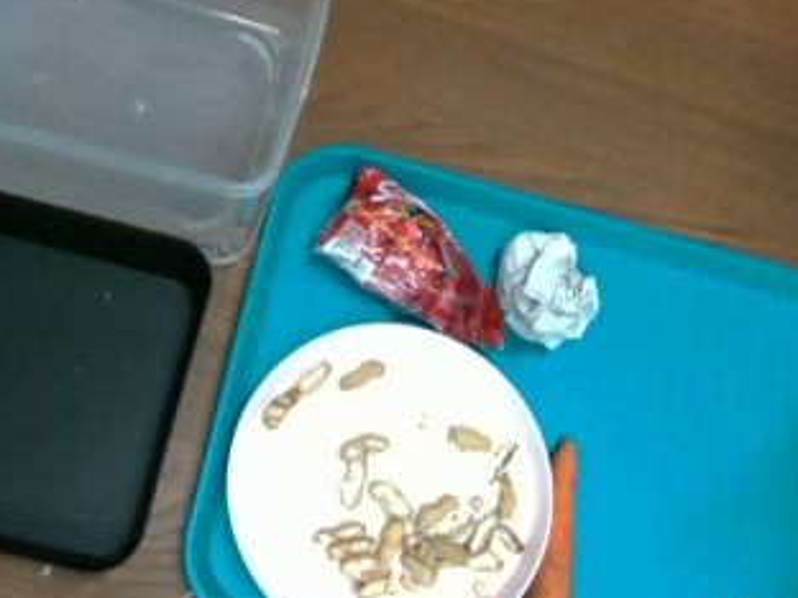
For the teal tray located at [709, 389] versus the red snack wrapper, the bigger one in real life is the teal tray.
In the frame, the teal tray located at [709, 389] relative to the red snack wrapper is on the right.
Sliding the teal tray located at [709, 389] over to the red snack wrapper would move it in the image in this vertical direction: up.
